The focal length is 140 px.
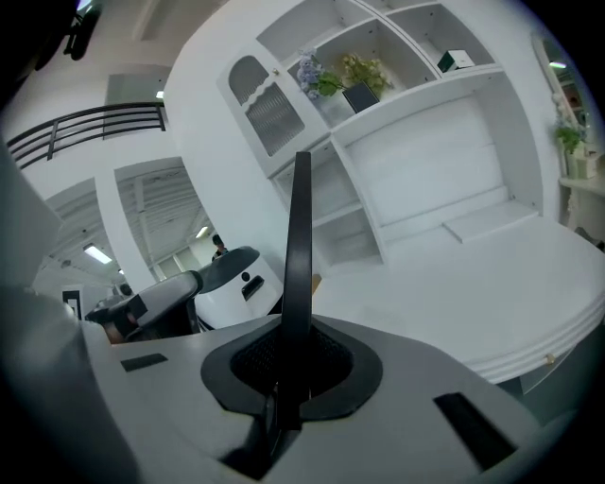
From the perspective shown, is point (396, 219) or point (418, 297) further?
point (396, 219)

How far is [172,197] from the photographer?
2031 millimetres

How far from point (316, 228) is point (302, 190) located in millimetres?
584

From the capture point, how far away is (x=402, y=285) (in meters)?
0.38

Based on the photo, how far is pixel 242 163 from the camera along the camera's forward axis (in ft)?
3.00

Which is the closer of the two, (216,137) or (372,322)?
(372,322)

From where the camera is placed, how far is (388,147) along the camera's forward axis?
1.649 ft

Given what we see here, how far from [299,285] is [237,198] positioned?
1.18m

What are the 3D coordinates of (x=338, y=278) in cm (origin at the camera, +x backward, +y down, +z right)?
(-59.8, 16.0, 16.1)

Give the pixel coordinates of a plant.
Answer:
[354, 71]

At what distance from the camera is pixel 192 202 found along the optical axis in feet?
8.97

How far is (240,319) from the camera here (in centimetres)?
65.2

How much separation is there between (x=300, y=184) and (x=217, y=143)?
1303mm

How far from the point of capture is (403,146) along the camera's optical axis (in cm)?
46.8

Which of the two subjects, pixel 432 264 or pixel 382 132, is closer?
pixel 432 264

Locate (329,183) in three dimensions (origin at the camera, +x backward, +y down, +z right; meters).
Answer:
(-0.690, -0.293, 0.141)

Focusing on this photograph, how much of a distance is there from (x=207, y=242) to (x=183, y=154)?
4969mm

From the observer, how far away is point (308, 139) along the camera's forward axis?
16.50 inches
